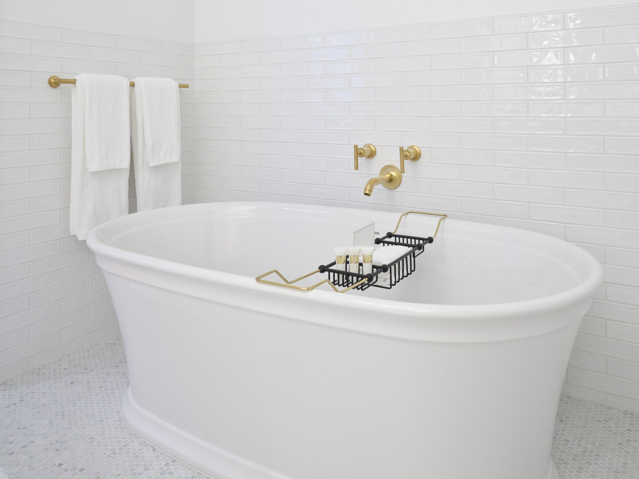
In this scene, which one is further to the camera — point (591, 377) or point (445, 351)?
point (591, 377)

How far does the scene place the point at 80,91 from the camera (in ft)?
8.18

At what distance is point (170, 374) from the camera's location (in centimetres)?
191

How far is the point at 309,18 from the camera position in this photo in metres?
2.79

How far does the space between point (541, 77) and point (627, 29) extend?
33 cm

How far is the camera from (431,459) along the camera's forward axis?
1431 millimetres

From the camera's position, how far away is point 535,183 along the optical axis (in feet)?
7.48

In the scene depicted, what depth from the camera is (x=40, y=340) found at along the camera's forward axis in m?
2.62

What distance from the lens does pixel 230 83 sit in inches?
124

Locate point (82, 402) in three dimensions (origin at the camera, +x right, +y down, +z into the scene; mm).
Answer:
(-1028, 707, 2301)

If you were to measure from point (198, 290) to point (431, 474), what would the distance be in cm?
87

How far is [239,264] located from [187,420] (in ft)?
3.14

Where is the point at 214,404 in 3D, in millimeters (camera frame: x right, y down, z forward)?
(-357, 560, 1802)

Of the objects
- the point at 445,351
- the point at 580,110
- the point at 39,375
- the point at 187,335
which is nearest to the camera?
the point at 445,351

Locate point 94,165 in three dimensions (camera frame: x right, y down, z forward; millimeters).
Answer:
(-1078, -356, 2543)

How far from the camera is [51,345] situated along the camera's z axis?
105 inches

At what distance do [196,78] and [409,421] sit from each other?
2.57 meters

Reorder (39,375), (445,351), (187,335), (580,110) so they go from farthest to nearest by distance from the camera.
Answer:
1. (39,375)
2. (580,110)
3. (187,335)
4. (445,351)

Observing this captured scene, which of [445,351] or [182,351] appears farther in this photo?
[182,351]

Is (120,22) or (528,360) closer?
(528,360)

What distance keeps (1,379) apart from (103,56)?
1654mm

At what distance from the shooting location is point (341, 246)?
232 centimetres

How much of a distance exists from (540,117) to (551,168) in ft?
0.71
